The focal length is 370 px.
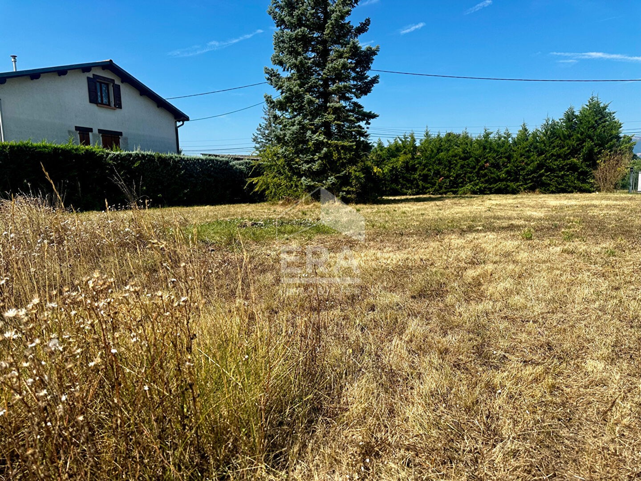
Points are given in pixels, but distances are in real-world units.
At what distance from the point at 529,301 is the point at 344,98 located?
36.3 ft

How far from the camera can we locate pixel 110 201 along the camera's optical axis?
1266 cm

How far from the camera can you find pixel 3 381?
1188 millimetres

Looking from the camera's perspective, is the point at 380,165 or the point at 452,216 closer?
the point at 452,216

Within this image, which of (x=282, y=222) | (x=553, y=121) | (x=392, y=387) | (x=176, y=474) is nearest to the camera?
(x=176, y=474)

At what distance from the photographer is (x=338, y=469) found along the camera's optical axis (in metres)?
1.45

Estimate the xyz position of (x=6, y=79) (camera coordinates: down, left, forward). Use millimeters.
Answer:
(-6108, 11904, 14109)

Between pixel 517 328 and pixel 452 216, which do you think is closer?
pixel 517 328

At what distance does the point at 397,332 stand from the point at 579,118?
76.1 feet

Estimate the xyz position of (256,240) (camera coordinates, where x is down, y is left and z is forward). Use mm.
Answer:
(4, 1028, 5996)

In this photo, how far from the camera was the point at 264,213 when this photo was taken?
10.6m

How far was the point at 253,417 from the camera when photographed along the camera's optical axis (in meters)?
1.53

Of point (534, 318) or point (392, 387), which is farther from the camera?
point (534, 318)

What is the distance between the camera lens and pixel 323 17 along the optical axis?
1270cm

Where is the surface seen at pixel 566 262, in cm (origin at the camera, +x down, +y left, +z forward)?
(26, -287, 436)

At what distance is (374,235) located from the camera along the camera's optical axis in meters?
6.61

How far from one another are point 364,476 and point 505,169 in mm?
20432

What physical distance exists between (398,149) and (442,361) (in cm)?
1922

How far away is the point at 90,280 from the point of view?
4.53 feet

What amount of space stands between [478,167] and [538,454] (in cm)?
1971

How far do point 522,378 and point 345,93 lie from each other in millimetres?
12001

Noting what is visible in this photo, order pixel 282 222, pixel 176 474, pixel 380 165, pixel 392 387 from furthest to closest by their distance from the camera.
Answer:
pixel 380 165 → pixel 282 222 → pixel 392 387 → pixel 176 474

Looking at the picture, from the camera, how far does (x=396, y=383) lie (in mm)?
2018
